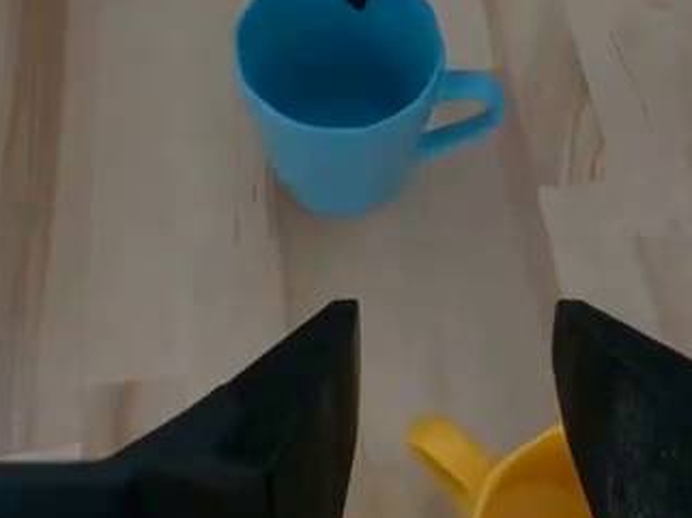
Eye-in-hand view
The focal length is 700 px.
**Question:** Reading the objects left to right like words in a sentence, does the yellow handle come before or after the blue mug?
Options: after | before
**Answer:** after

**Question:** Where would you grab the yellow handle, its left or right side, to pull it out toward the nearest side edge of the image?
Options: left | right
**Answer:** right

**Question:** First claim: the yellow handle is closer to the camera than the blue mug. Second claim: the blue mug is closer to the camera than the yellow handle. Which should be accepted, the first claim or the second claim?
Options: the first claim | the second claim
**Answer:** the first claim

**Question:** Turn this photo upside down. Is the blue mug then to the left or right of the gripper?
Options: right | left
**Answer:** right

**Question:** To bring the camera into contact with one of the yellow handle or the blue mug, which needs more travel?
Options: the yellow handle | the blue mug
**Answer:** the blue mug

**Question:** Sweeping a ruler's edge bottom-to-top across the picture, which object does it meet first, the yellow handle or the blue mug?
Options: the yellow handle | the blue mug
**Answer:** the yellow handle

